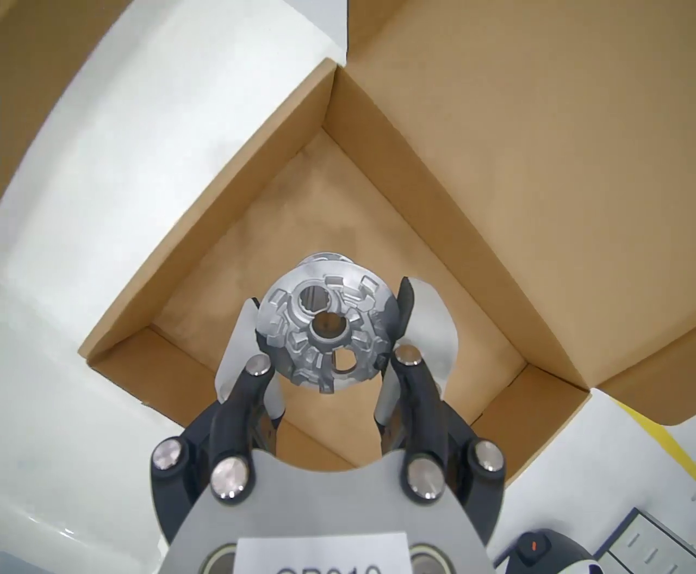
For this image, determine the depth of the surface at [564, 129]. roughly 13.2 cm
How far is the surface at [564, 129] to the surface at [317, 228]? roughly 16.8 cm
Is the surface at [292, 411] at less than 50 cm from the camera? yes
